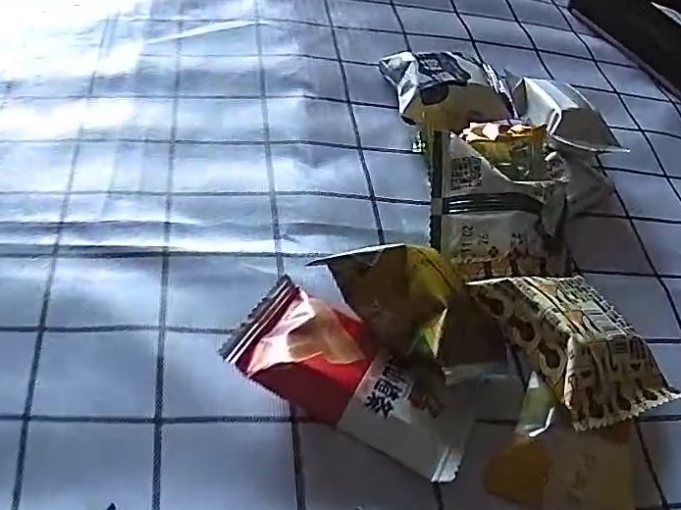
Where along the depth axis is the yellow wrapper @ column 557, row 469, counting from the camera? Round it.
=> 20 cm
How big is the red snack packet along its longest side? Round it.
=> 8 cm
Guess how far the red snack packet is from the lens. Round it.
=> 22 cm
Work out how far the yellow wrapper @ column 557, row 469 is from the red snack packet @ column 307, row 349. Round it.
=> 8 cm
